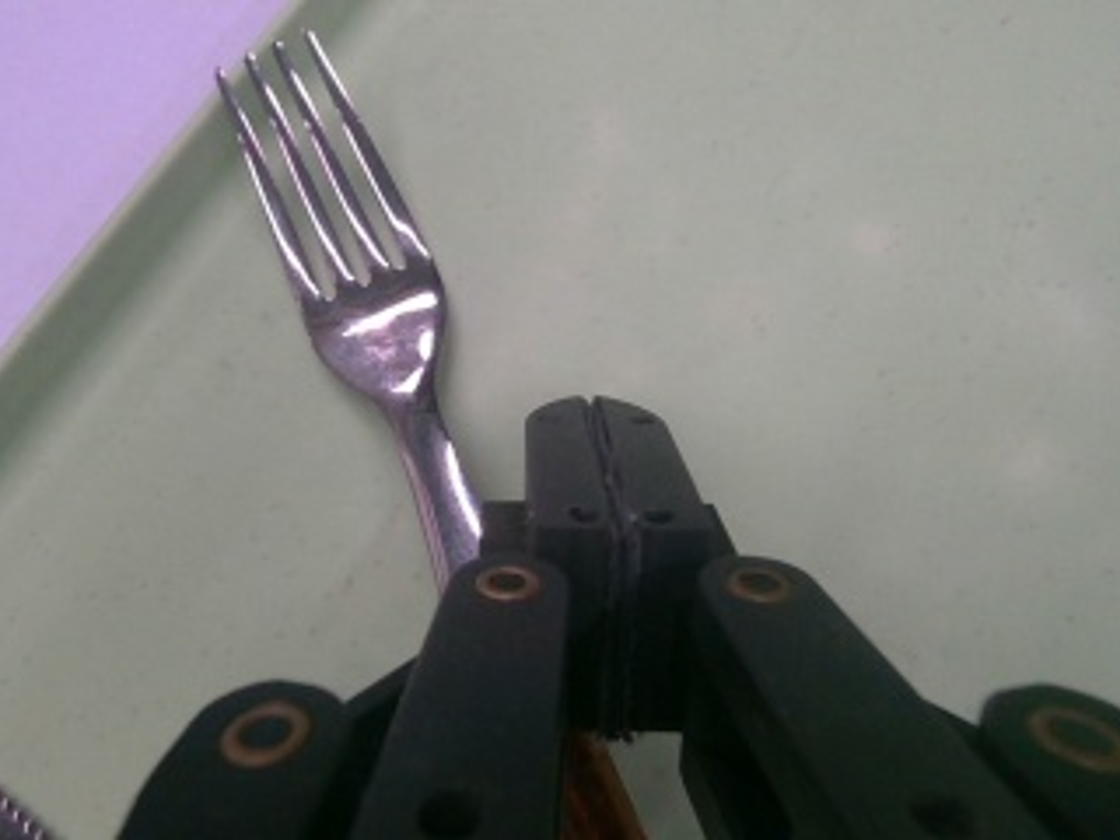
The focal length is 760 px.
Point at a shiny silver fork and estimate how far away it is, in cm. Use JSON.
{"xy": [372, 320], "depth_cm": 12.9}
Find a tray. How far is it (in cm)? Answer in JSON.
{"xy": [852, 229], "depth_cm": 12.7}
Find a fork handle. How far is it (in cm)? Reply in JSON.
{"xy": [446, 498], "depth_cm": 11.5}
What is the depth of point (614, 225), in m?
0.13
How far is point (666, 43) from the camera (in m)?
0.14
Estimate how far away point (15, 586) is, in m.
0.12
